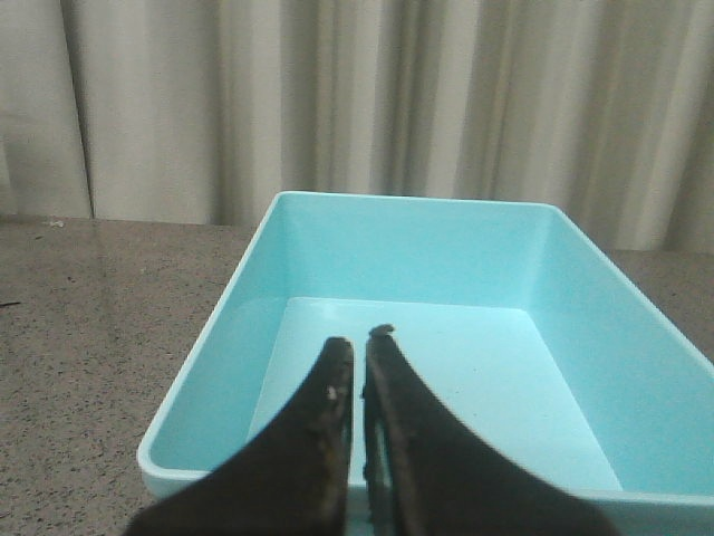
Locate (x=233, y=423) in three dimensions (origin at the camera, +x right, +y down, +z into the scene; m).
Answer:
(-0.068, 0.098, 0.304)

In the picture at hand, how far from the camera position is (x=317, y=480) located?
0.06 metres

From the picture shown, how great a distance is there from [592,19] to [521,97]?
4.16 inches

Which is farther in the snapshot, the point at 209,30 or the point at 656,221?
the point at 656,221

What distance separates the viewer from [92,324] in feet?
1.51

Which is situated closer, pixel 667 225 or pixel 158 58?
pixel 158 58

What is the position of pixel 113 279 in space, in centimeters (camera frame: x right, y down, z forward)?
(-23.6, 3.3, 53.4)

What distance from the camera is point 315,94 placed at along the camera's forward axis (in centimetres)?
65.3

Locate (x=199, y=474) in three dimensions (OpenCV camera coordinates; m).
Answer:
(-0.053, 0.077, 0.186)

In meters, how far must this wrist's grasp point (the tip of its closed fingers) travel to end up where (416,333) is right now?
0.34

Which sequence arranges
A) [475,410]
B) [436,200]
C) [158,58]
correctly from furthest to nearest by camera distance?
[158,58], [436,200], [475,410]

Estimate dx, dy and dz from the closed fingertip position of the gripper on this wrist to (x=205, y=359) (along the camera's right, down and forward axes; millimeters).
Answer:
(-70, 19, 139)

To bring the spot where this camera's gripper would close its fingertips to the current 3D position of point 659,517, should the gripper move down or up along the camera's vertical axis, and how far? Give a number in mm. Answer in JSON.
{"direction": "down", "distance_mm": 59}

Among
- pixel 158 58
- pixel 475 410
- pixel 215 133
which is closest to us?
pixel 475 410

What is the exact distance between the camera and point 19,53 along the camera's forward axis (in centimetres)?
58.9

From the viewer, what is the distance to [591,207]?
0.68 meters

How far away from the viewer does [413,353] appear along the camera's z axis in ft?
1.40

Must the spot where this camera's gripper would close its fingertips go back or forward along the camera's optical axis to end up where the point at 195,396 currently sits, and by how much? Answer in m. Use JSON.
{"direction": "forward", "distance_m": 0.125}

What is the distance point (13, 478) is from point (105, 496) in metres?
0.06

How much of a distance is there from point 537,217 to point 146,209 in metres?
0.46

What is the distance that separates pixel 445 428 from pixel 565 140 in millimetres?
620

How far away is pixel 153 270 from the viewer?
0.55m

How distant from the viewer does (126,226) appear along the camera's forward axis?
2.151 ft

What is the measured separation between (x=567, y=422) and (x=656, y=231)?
0.40 meters

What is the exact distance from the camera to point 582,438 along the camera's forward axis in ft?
1.14

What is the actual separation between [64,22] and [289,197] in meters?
0.34
